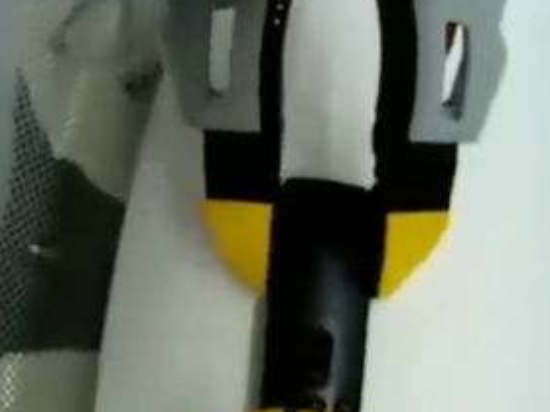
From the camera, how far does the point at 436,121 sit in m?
0.109

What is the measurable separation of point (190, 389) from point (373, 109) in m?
0.146

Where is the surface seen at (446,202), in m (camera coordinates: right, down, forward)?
(0.053, -0.001, 0.122)

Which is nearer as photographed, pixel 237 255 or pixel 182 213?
pixel 237 255

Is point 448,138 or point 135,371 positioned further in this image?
point 135,371

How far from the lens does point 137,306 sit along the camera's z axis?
0.525ft

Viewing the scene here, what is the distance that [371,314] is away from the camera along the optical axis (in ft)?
0.533

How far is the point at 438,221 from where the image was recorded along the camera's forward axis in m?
0.127

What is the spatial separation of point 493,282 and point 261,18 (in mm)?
145

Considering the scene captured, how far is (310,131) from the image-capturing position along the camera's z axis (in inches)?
7.21

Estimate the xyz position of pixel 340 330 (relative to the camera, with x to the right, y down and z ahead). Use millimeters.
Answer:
(24, 46, 150)

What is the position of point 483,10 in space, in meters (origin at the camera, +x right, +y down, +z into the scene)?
(0.053, -0.050, 0.089)

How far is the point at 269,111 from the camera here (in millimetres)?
118

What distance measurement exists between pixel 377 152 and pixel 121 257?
11.0cm

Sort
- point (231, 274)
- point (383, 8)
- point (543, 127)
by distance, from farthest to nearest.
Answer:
1. point (543, 127)
2. point (231, 274)
3. point (383, 8)

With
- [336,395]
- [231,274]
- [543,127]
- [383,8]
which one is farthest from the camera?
[543,127]

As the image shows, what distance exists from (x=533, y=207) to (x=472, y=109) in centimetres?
10.1

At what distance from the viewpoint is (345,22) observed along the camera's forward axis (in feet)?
0.656

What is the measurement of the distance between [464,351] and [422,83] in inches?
4.59

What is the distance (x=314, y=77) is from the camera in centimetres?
19.1

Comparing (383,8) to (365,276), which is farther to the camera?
(365,276)

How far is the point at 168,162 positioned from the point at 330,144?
7.1 centimetres

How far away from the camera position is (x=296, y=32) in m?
0.198
